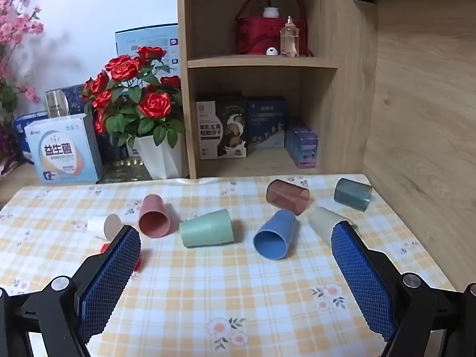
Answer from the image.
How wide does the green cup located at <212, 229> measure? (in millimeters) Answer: 65mm.
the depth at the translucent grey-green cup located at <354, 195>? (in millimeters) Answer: 623mm.
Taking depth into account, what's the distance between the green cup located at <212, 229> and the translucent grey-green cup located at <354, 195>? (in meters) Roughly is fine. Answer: 0.37m.
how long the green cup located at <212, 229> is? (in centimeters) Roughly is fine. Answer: 10cm.
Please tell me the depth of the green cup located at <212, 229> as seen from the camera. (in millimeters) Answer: 514mm.
